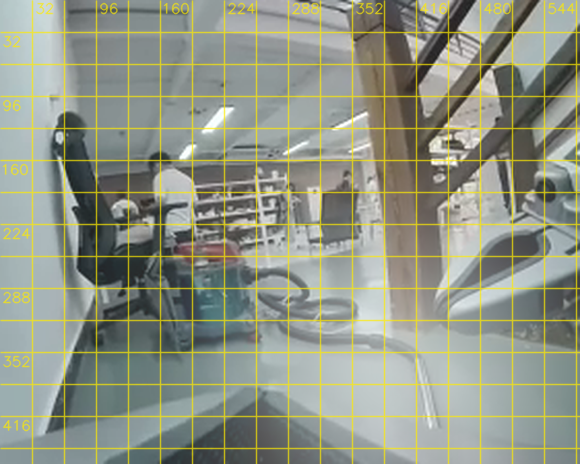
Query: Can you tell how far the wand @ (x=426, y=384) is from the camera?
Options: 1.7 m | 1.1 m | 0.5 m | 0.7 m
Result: 0.7 m
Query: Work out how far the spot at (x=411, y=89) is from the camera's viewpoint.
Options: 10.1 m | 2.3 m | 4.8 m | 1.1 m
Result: 1.1 m
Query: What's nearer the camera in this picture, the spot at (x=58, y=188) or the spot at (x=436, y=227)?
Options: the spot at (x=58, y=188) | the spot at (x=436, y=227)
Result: the spot at (x=436, y=227)
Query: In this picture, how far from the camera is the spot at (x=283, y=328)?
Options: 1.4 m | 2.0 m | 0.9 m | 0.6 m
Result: 1.4 m
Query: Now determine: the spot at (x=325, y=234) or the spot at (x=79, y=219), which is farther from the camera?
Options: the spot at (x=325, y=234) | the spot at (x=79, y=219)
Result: the spot at (x=325, y=234)
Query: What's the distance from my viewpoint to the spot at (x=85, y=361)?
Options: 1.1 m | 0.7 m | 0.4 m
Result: 1.1 m
